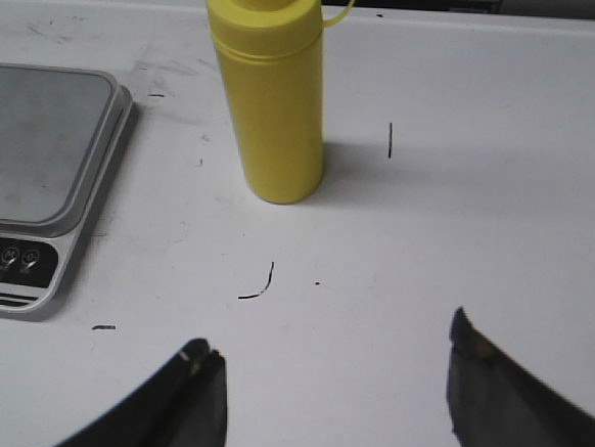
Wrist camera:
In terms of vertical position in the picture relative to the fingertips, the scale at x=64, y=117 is further up.
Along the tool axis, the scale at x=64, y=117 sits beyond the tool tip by 11.4 inches.
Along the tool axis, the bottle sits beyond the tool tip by 7.0 inches.
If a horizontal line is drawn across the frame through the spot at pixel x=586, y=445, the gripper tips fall above it.
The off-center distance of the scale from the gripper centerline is 7.9 inches left.
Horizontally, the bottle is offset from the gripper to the left.
